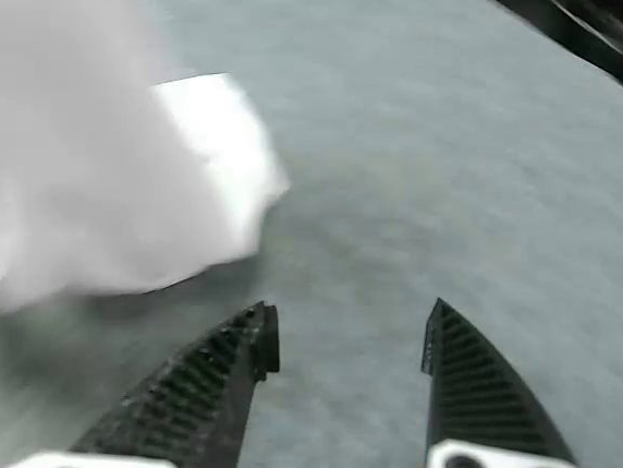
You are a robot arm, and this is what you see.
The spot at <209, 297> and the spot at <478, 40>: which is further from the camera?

the spot at <478, 40>

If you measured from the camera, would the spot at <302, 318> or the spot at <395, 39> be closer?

the spot at <302, 318>

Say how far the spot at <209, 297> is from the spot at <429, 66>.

243 mm

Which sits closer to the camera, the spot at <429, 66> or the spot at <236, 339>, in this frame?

the spot at <236, 339>

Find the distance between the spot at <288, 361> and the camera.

311 mm

